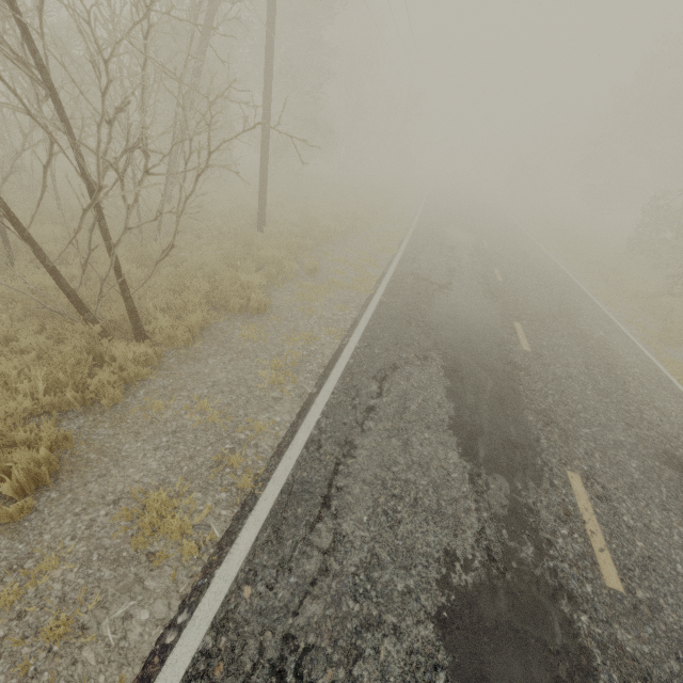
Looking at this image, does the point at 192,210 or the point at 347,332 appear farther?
the point at 192,210

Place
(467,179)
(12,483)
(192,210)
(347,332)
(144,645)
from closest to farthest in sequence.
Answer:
(144,645) → (12,483) → (347,332) → (192,210) → (467,179)

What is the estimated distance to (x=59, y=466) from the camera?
3.73 m

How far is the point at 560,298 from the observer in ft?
37.9

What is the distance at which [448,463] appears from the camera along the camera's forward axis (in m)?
4.48

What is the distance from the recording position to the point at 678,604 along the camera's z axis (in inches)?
135

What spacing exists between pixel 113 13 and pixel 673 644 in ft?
39.9

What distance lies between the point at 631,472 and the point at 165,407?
6.72m

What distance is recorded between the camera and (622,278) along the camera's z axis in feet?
52.6

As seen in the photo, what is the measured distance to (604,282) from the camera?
619 inches

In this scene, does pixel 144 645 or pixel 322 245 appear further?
pixel 322 245

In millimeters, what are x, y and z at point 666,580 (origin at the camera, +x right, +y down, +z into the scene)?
(3464, 2543, 3641)

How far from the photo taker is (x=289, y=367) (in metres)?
5.99

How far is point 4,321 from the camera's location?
5457mm

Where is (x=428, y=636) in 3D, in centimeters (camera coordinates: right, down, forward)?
(73, 247, 286)

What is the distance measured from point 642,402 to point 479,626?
20.3ft

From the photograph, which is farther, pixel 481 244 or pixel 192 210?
pixel 481 244

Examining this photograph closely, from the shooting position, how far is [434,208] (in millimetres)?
23953

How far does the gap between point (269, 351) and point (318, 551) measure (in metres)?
3.68

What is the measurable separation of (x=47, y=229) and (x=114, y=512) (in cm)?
775

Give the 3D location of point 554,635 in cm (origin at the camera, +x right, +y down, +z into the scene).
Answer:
(188, 259, 301)

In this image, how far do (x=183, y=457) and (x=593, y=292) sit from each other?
50.7 ft

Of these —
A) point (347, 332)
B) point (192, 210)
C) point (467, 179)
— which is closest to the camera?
point (347, 332)
